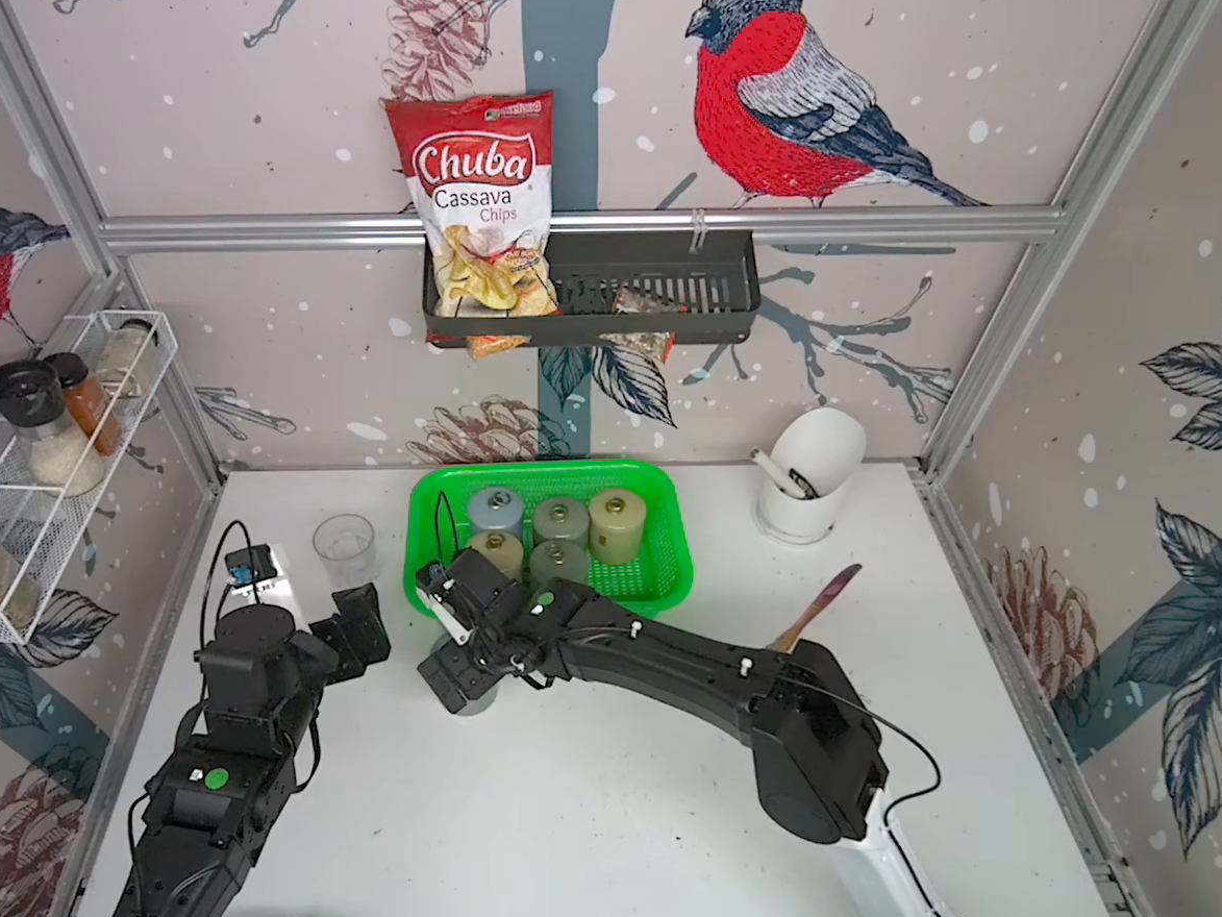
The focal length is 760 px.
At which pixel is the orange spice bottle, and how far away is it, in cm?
(84, 399), 76.3 cm
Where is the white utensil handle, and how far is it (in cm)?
(784, 481), 106.1 cm
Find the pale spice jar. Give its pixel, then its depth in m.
(122, 349), 0.875 m
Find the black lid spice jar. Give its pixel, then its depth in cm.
(29, 395), 68.7 cm
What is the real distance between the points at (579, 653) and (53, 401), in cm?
53.8
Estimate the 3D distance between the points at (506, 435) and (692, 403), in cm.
30.3
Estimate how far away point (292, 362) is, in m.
1.13
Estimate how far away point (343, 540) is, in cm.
108.3
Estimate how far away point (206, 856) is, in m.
0.49
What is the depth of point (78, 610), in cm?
93.2
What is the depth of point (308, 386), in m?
1.16
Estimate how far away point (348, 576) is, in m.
1.06
